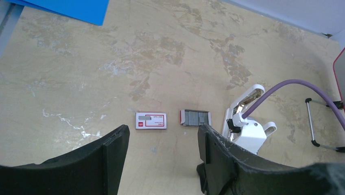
### How far forward, along the gripper's axis, is the staples seen at (x=196, y=118) from the tips of the jaws (mm)? Return JSON.
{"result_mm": 178}

### In image terms, is the red-and-white box seen at (x=151, y=120) left of the end effector? Return JSON.
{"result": true}

### Would the gripper have to move left or right to meet the staples seen at (x=196, y=118)? Return JSON.
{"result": "right"}

### Report the depth value at the red-and-white box seen at (x=151, y=120). In mm, please. Return JSON.
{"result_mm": 392}

